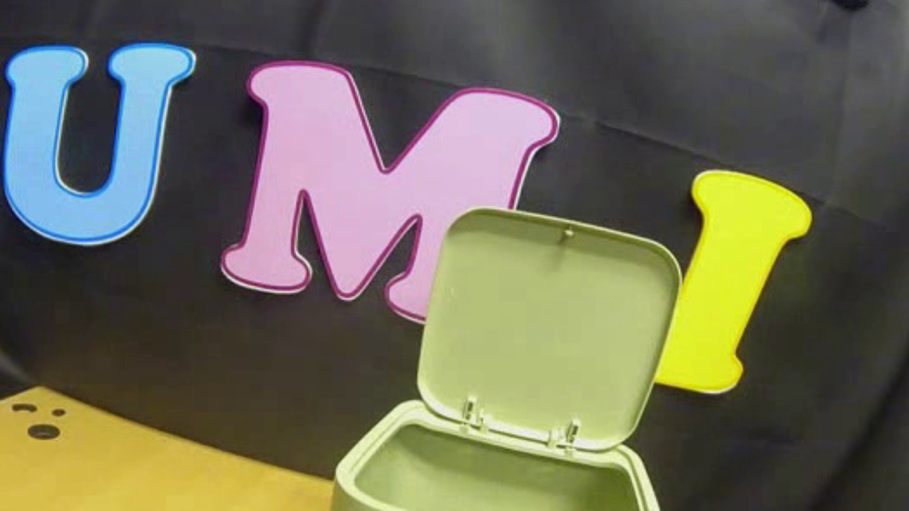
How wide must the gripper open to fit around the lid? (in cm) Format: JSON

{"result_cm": 19.1}

